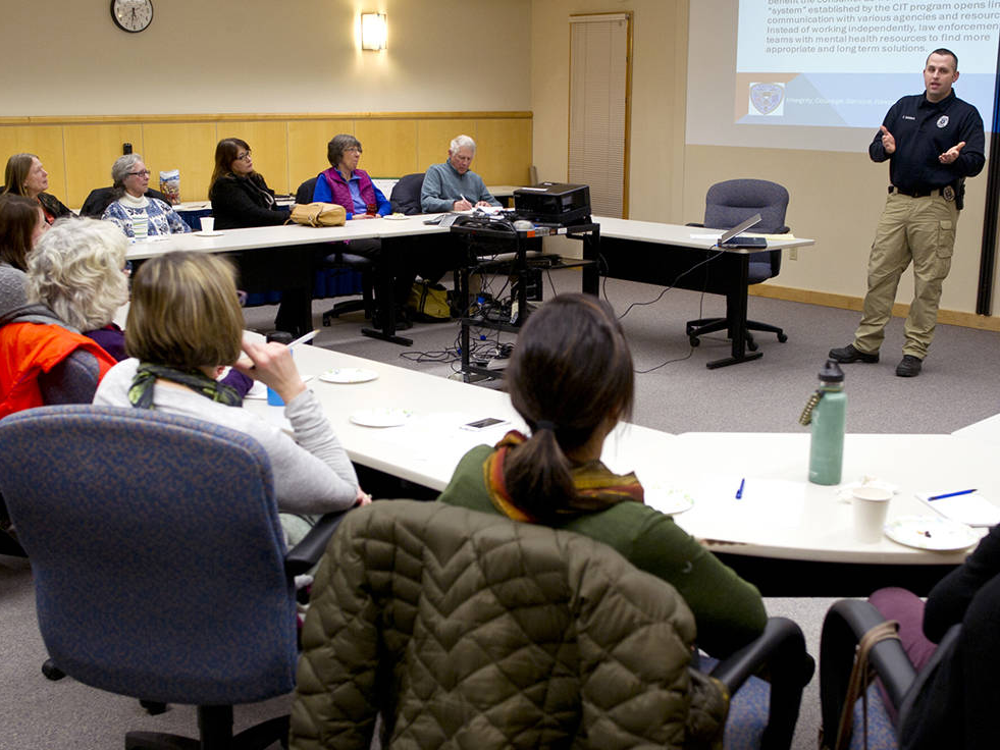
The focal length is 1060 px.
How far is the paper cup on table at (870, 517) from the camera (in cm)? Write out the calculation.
Opposite edges: (872, 484), (872, 543)
Real span ≈ 10.4 cm
Apparent span = 543 − 484 = 59 px
Distance = focal length × real span / apparent span = 1060 × 10.4 / 59 = 186.8 cm
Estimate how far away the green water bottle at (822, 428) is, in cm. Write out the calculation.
Opposite edges: (830, 358), (822, 485)
Real span ≈ 25.3 cm
Apparent span = √((830 − 822)² + (485 − 358)²) = 127 px
Distance = focal length × real span / apparent span = 1060 × 25.3 / 127 = 211.2 cm
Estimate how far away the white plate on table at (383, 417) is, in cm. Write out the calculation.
Opposite edges: (349, 417), (410, 417)
Real span ≈ 14.9 cm
Apparent span = 410 − 349 = 61 px
Distance = focal length × real span / apparent span = 1060 × 14.9 / 61 = 258.9 cm
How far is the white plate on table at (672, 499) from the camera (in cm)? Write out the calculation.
Opposite edges: (644, 495), (693, 506)
Real span ≈ 9.5 cm
Apparent span = √((693 − 644)² + (506 − 495)²) = 50 px
Distance = focal length × real span / apparent span = 1060 × 9.5 / 50 = 201.4 cm
